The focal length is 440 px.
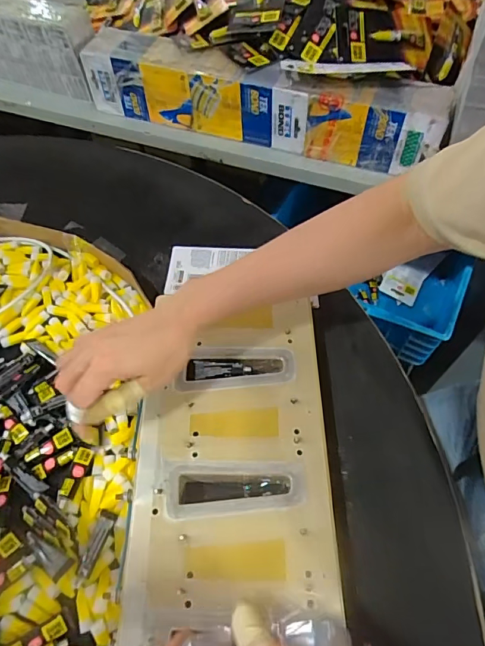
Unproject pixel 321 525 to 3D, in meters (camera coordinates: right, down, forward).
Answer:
(0.062, 0.161, 0.348)

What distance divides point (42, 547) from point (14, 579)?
33mm

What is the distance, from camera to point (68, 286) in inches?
20.46

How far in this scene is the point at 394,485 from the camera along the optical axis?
1.337ft

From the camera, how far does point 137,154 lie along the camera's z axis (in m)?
0.67

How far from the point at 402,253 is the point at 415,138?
262mm

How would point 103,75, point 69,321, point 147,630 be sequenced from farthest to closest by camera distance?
point 103,75, point 69,321, point 147,630

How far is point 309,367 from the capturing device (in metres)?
0.42

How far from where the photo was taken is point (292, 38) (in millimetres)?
613

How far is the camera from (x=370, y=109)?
54.4 centimetres

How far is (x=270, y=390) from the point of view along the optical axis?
40.9 cm

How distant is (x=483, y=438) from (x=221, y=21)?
0.67 meters

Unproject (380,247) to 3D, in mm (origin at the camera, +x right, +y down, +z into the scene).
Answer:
(113, -62, 361)

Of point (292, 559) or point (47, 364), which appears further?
point (47, 364)

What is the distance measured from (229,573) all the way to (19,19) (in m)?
0.77

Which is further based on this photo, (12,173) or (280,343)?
(12,173)

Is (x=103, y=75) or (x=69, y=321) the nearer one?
(x=69, y=321)

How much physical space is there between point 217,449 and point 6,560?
0.20 meters

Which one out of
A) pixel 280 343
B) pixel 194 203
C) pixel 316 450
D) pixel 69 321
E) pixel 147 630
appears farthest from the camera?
pixel 194 203

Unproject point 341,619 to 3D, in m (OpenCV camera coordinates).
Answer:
(0.070, 0.210, 0.311)

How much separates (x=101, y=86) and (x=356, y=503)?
669 millimetres

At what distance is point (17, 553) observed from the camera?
0.38 metres

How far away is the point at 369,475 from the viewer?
0.41 metres
